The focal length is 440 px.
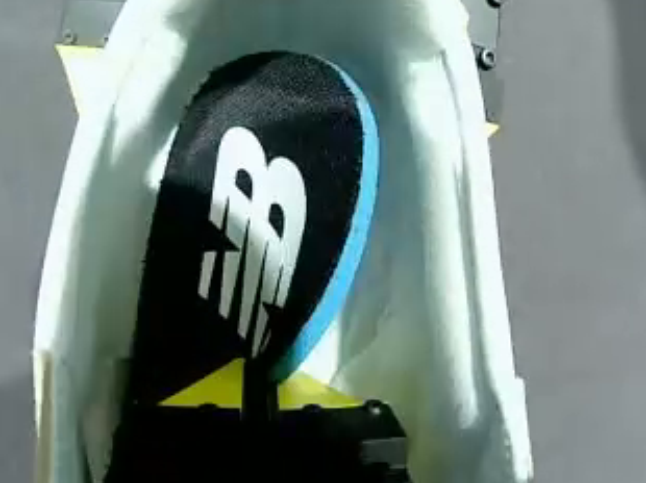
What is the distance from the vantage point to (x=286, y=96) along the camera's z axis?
0.331 ft

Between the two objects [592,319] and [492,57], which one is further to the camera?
[592,319]

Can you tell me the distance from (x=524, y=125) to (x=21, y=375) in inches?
9.18

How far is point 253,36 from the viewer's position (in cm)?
8.7

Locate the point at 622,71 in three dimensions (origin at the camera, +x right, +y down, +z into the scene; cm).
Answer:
(18.0, -9.3, 20.3)

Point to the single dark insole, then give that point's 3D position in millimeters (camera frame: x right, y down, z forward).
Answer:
[257,207], at (-16, -8, 106)

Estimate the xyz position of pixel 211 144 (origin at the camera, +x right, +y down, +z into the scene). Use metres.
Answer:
(-0.026, -0.023, 0.101)

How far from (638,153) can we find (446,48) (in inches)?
8.24

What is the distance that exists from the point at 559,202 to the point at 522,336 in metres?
0.06

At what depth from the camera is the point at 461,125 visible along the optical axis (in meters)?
0.07

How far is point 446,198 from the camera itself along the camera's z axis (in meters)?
0.07

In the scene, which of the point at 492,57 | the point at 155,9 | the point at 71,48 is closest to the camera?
the point at 155,9

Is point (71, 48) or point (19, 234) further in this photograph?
point (19, 234)

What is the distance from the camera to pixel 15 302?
133 mm

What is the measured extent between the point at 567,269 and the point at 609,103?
0.324 feet

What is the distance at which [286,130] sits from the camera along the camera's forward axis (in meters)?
0.10

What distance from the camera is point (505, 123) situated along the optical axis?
180 millimetres

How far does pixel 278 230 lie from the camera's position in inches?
4.24
